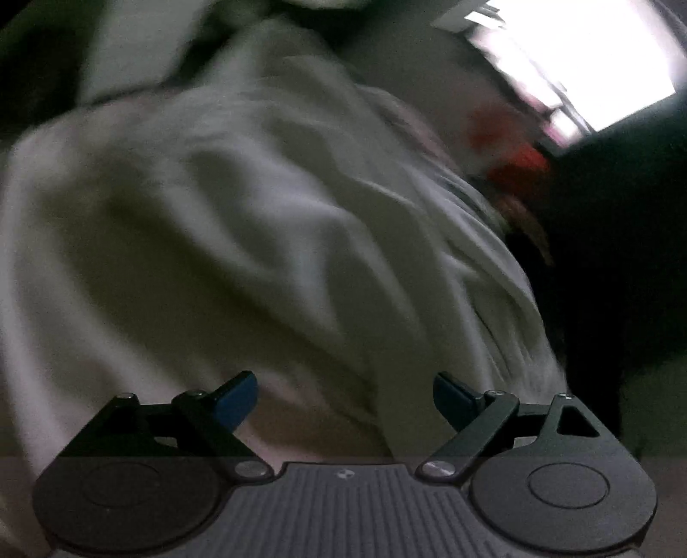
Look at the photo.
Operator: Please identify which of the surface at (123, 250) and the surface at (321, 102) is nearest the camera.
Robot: The surface at (123, 250).
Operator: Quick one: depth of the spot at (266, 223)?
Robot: ~16.9 centimetres.
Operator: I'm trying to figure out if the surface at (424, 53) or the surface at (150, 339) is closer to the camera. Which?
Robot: The surface at (150, 339).
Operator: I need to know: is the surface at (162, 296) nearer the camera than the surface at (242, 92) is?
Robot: Yes.
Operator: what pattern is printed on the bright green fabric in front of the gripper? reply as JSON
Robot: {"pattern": null, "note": "the fabric in front of the gripper isn't bright green, it's a plain pale grey/off-white with no visible print"}
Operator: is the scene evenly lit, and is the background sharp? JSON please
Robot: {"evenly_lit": false, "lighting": "mostly dim, with a blown-out bright area at top right", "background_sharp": false}
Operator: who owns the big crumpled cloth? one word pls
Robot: Unknown
